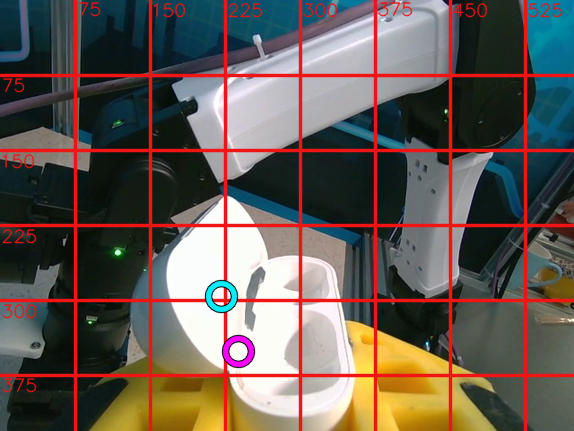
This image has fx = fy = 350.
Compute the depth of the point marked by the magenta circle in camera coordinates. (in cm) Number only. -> 6.3
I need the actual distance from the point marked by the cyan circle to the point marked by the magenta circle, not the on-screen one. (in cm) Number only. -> 1.1
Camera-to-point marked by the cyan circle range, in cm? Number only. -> 6.8
